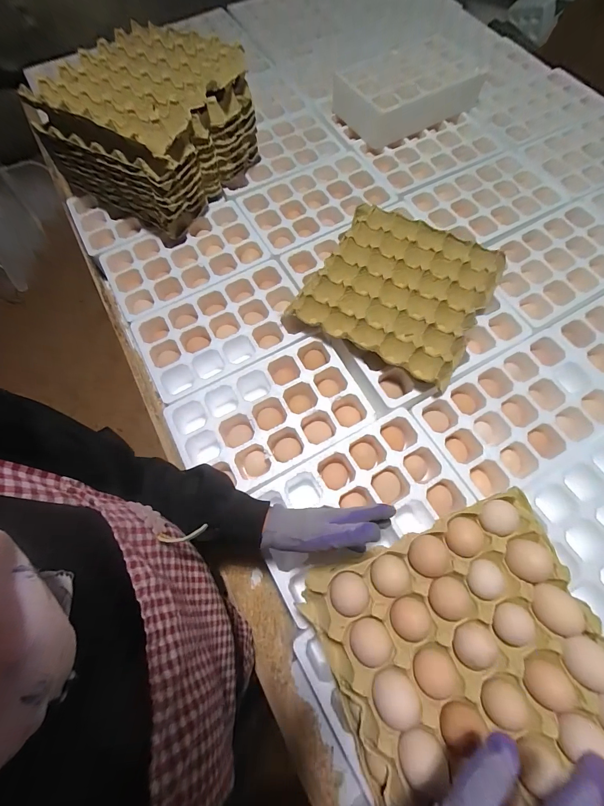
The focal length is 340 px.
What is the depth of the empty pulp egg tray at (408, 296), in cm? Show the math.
Edge pixels: (306, 278), (464, 355)
Physical size ≈ 30.2 cm
Size in pixels = sqrt((464 - 306)^2 + (355 - 278)^2) = 176 px
Distance = focal length * physical size / size in pixels = 340 * 30.2 / 176 = 58.3 cm
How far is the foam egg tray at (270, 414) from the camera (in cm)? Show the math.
Edge pixels: (188, 464), (353, 378)
Physical size ≈ 30.6 cm
Size in pixels = sqrt((353 - 188)^2 + (464 - 378)^2) = 186 px
Distance = focal length * physical size / size in pixels = 340 * 30.6 / 186 = 55.9 cm
